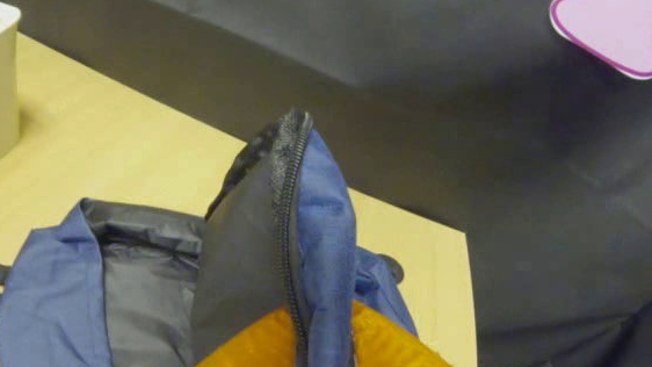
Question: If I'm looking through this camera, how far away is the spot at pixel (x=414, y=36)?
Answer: 15.7 in, roughly.

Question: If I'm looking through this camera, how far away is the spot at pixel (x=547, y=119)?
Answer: 15.9 in, roughly.

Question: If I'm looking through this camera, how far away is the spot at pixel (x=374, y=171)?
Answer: 21.5 in, roughly.

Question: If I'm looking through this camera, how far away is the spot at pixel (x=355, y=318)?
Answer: 5.0 in, roughly.

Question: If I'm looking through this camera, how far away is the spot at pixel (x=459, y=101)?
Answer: 16.9 in, roughly.

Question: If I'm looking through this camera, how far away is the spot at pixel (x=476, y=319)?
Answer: 23.8 in, roughly.

